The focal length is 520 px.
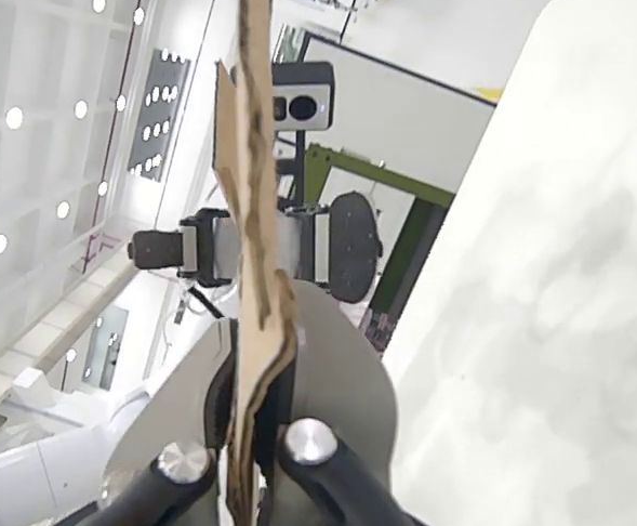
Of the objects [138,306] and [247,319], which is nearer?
[247,319]

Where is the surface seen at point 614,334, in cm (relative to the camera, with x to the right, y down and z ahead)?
(17.6, 4.2, 31.3)

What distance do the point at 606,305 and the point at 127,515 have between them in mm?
331

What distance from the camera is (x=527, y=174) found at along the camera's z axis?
0.483 metres

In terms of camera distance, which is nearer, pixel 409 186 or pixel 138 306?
pixel 409 186

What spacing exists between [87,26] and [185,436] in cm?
697.3

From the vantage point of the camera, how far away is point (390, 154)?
61.33 inches

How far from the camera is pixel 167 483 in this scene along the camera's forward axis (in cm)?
7.3

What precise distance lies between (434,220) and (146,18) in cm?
662.8

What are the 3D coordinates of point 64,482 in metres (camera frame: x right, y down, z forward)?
(-0.286, 0.244, 0.533)

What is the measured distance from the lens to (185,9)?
649.1 cm

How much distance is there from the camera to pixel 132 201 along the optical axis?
23.164 ft

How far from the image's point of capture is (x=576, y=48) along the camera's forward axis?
0.469m

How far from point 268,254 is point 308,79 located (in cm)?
26.0

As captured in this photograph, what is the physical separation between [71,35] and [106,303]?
318.5 cm

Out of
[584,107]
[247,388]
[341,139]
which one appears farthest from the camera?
[341,139]

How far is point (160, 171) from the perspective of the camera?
696.7 cm

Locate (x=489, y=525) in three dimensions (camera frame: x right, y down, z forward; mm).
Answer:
(124, 188, 363)

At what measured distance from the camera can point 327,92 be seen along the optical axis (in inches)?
12.97

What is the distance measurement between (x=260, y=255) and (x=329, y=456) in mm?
36

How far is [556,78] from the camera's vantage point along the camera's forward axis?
0.486 m

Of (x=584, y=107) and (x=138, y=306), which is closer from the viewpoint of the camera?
(x=584, y=107)

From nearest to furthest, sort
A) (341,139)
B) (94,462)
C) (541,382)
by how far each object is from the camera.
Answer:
(541,382)
(94,462)
(341,139)
